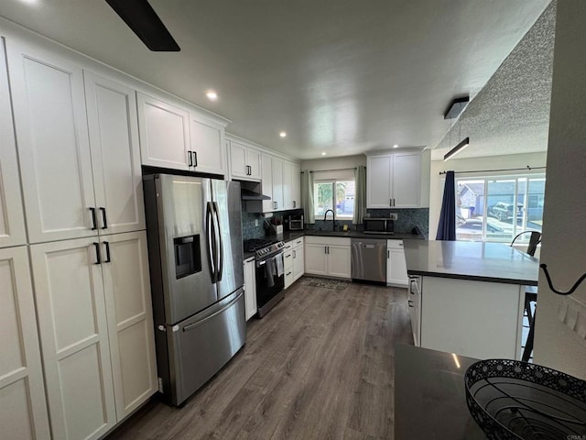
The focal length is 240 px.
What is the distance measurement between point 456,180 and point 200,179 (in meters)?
5.91

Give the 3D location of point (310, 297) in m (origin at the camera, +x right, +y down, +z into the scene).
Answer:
(0.29, 1.26, 3.88)

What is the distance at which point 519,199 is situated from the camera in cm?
530

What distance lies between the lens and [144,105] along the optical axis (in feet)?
5.78

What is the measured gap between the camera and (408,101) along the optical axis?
7.12 feet

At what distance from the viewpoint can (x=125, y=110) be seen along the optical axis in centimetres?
165

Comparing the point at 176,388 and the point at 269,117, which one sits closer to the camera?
the point at 176,388

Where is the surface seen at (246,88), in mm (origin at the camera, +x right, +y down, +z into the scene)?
(-361, -1026, 1857)

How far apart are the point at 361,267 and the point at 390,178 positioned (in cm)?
174

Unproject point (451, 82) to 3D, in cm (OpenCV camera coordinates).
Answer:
(122, -105, 182)

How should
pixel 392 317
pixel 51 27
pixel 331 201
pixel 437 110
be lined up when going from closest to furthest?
pixel 51 27 → pixel 437 110 → pixel 392 317 → pixel 331 201

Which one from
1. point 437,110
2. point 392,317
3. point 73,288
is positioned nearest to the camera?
point 73,288

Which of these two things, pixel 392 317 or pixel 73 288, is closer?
pixel 73 288

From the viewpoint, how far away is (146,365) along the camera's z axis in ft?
5.93

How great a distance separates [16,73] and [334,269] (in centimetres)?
439

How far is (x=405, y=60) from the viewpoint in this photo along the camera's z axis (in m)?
1.53

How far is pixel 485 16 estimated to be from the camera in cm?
117

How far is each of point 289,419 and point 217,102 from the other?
2594mm

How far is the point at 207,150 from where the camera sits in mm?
2350

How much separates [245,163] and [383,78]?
213 centimetres

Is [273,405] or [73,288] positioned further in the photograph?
[273,405]

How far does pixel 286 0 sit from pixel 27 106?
55.1 inches

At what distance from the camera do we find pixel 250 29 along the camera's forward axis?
4.04 feet
